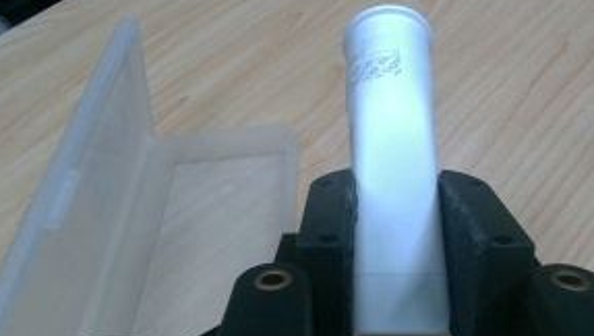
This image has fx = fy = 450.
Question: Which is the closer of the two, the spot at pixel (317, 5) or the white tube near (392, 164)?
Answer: white tube near (392, 164)

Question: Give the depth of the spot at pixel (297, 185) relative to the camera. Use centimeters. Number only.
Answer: 22

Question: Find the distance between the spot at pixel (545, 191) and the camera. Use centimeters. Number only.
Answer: 19

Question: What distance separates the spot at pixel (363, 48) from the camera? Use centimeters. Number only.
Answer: 13

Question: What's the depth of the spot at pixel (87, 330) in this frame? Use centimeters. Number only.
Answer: 18

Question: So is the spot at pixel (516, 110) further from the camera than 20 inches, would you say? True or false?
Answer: false

